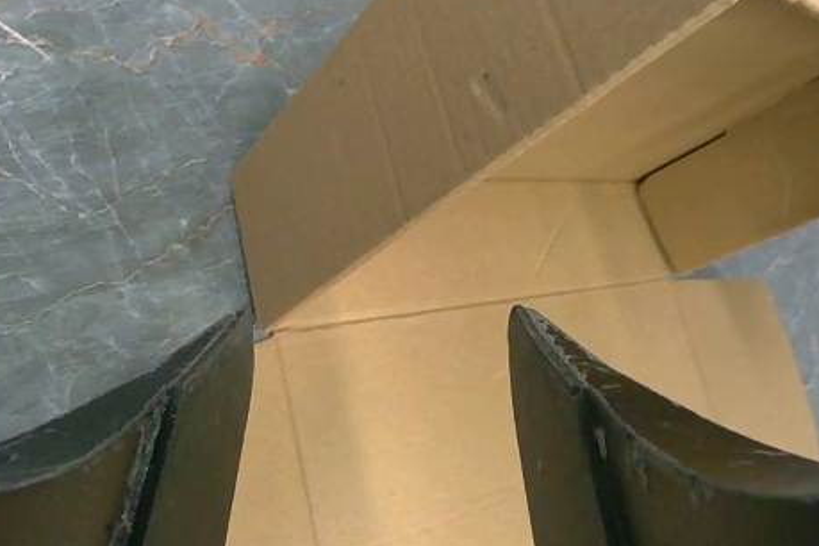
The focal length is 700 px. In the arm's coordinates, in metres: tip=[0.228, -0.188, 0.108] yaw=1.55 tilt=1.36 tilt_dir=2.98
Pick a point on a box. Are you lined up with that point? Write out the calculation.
Box: at (661, 43)
Spot straight below the gripper: (216, 407)
Gap right in the picture ≈ 0.011 m
Gap up in the picture ≈ 0.033 m
Picture right, in the arm's axes = (cos(yaw), sin(yaw)) = (cos(1.55), sin(1.55)) = (0.021, 1.000)
Picture up, in the arm's axes = (-sin(yaw), cos(yaw)) = (-1.000, 0.021)
Move = gap right × picture right + gap up × picture up = 0.011 × (0.021, 1.000) + 0.033 × (-1.000, 0.021) = (-0.033, 0.012) m
Goal = tip + move = (0.228, -0.188) + (-0.033, 0.012) = (0.195, -0.176) m
Distance to move = √((-0.033)² + 0.012²) = 0.035 m
Lined up (within 0.02 m)? 0.035 ≥ 0.02, so no
